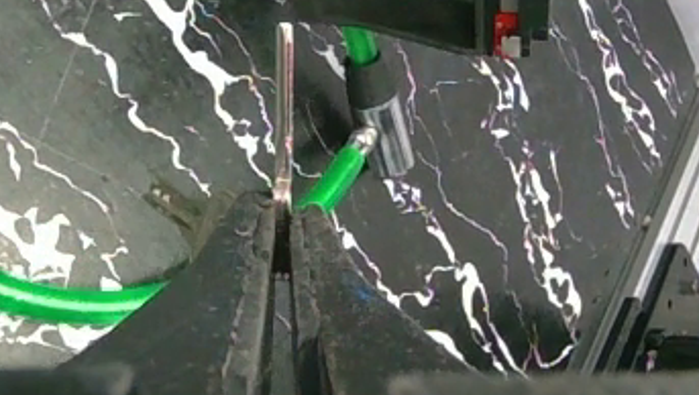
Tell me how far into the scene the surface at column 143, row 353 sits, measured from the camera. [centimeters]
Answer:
Around 8.3 cm.
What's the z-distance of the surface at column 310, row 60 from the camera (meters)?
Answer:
Around 0.383 m.
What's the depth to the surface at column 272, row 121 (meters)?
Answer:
Around 0.364 m.
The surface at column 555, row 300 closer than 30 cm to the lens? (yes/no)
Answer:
No.
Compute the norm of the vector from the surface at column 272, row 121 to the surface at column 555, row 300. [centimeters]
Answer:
Around 23.4 cm.
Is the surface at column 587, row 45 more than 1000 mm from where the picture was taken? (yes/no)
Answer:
No.
